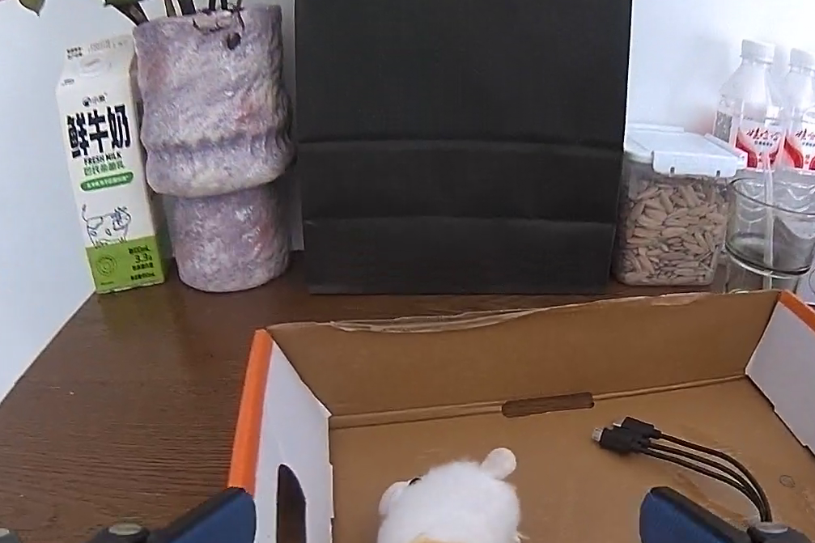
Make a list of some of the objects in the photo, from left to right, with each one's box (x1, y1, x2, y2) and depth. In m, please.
milk carton: [57, 36, 167, 292], 0.475 m
purple stone vase: [134, 6, 293, 291], 0.421 m
black cable: [593, 418, 773, 521], 0.331 m
clear plastic food container: [614, 134, 741, 286], 0.479 m
plastic water bottle: [713, 40, 783, 170], 0.485 m

